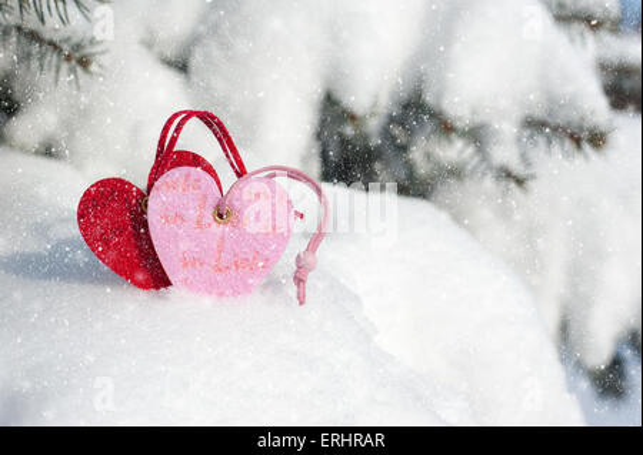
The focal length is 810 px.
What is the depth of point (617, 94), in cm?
52.0
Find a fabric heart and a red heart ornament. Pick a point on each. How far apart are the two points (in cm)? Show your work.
Fabric heart: pixel (217, 233), depth ≈ 39.4 cm
Red heart ornament: pixel (127, 224), depth ≈ 40.0 cm
Difference across the image ≈ 4.5 cm
Depth difference = 40.0 - 39.4 = 0.6 cm
Total distance = sqrt(difference across the image^2 + depth difference^2) = sqrt(4.5^2 + 0.6^2) = 4.5 cm
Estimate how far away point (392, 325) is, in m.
0.47
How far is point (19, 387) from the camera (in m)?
0.33
